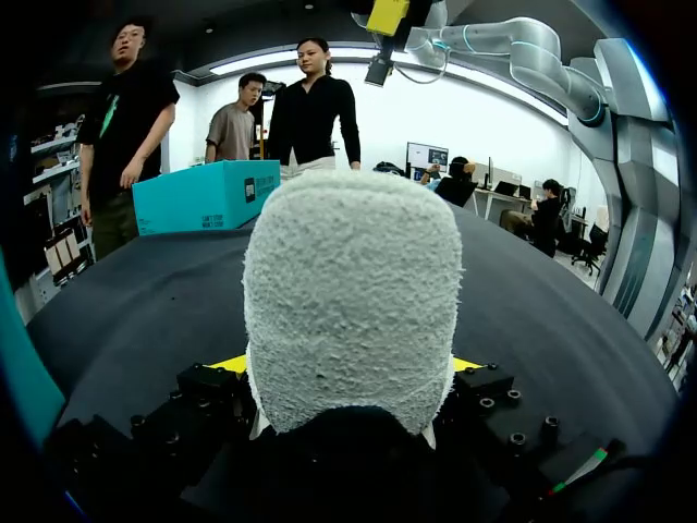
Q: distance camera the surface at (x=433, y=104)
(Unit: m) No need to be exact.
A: roughly 2.5 m
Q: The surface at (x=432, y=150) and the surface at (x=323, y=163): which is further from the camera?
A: the surface at (x=432, y=150)
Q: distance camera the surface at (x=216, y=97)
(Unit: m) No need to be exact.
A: roughly 2.4 m
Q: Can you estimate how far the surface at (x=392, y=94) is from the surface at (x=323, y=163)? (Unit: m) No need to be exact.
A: roughly 2.5 m
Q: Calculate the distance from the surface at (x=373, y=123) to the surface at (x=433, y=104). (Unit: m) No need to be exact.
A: roughly 1.0 m
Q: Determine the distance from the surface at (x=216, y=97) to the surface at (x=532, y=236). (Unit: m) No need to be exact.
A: roughly 5.1 m
